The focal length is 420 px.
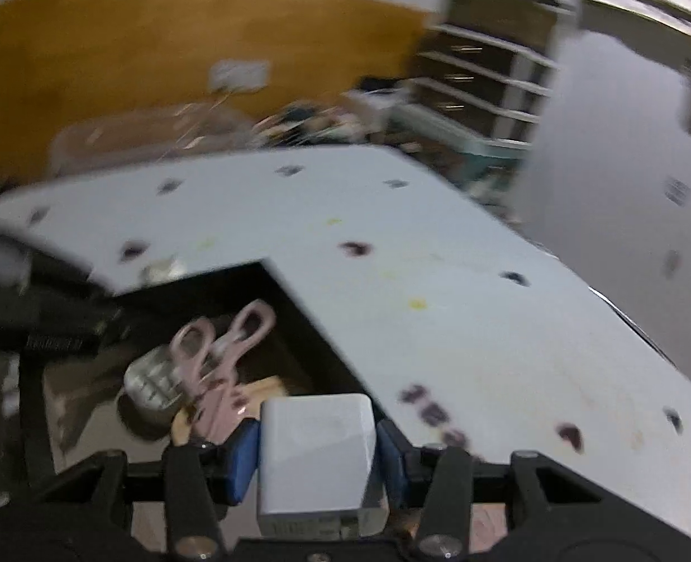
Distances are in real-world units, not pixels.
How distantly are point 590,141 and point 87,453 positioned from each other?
4.100ft

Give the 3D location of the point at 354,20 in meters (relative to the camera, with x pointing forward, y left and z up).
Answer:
(1.168, -0.041, 0.854)

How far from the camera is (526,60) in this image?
897 mm

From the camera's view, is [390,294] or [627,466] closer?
[627,466]

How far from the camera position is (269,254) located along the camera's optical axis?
16.38 inches

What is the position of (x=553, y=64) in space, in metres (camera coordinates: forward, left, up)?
(0.965, -0.596, 0.634)

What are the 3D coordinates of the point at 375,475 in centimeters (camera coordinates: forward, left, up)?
(11.1, -0.9, -5.6)

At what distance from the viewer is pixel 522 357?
36.2cm

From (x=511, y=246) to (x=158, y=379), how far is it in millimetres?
475

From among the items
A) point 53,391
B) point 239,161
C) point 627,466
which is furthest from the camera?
point 239,161

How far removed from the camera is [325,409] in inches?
4.96

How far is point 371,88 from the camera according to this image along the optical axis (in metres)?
1.315

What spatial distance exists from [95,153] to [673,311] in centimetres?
142.7

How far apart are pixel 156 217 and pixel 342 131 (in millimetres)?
828

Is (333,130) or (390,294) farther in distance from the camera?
(333,130)

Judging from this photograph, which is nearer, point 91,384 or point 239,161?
point 91,384

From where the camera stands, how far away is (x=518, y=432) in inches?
11.42

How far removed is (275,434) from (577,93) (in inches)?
48.56

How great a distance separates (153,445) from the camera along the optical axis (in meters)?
0.224

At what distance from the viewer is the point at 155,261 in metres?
0.374

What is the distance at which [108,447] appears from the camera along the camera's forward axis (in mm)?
214

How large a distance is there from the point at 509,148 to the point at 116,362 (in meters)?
1.126

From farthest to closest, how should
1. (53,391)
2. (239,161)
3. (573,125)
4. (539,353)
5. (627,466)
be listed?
1. (573,125)
2. (239,161)
3. (539,353)
4. (627,466)
5. (53,391)
